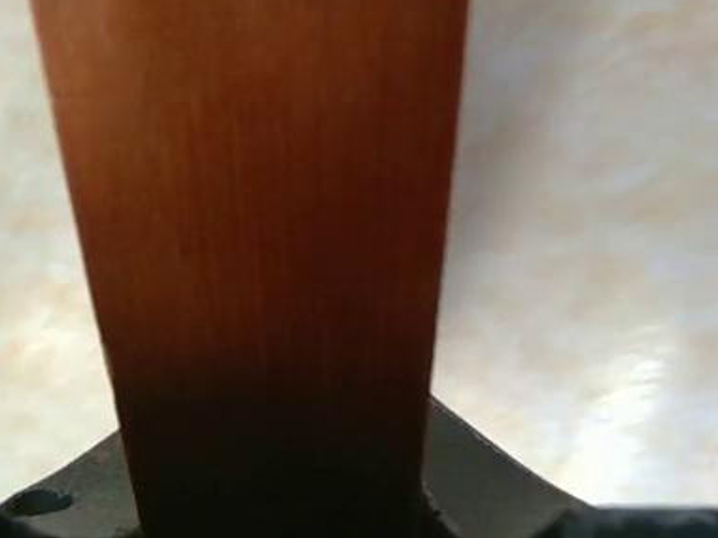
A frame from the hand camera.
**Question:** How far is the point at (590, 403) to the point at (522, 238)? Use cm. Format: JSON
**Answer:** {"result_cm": 9.4}

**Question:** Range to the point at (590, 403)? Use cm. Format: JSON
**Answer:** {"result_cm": 44.2}

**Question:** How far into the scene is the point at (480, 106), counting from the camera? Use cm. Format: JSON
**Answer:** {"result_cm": 44.3}

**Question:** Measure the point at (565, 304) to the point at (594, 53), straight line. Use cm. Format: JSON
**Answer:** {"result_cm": 13.3}

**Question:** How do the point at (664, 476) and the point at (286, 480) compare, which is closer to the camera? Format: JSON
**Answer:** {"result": "point at (286, 480)"}

